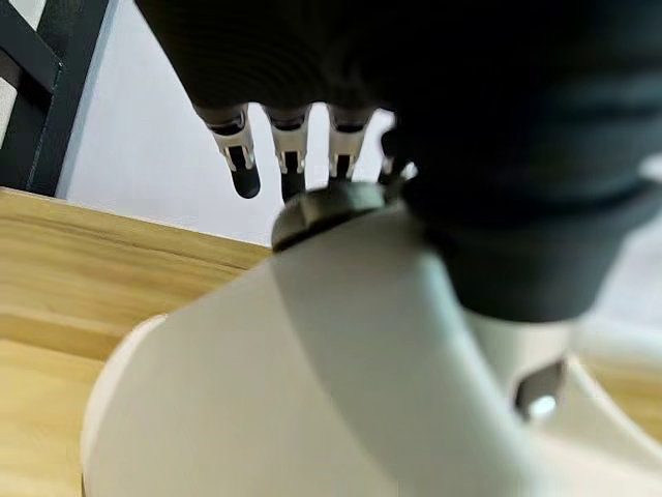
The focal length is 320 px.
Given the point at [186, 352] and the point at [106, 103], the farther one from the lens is the point at [106, 103].
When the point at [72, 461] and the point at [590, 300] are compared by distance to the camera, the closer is the point at [590, 300].
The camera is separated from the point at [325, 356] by 56 mm.
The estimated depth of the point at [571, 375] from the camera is 87 mm.
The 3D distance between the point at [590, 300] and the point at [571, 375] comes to 37 mm.
